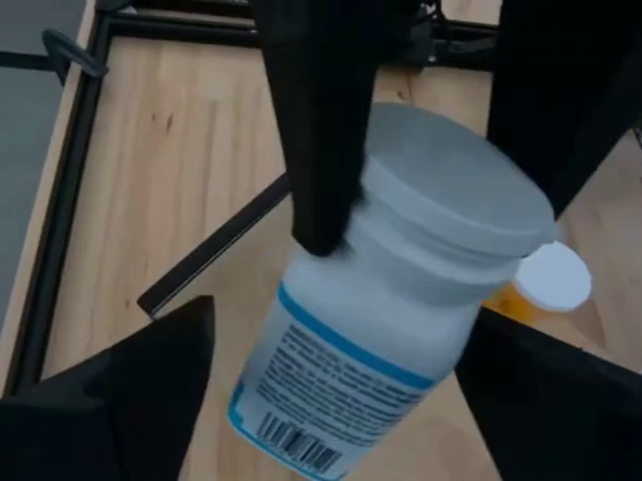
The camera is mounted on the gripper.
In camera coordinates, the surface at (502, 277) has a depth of 0.073 m.
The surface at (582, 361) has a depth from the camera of 0.074 m.
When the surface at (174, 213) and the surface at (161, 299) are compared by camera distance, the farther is the surface at (174, 213).
